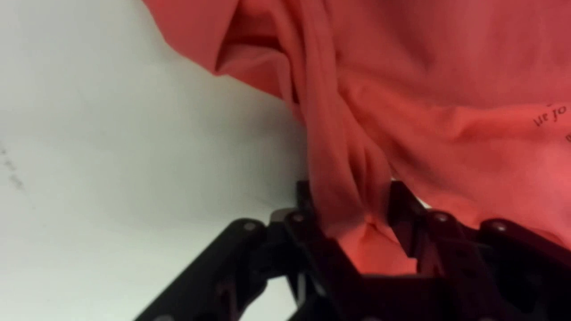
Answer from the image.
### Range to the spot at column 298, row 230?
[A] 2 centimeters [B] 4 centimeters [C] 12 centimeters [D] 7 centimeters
C

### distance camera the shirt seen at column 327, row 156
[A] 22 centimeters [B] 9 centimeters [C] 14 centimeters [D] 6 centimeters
C

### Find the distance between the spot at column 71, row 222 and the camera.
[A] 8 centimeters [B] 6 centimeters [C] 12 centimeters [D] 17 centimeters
D

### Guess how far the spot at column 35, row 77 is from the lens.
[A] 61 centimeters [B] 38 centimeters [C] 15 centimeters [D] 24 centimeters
C

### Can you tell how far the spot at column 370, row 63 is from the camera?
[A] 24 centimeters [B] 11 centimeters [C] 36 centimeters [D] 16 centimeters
D

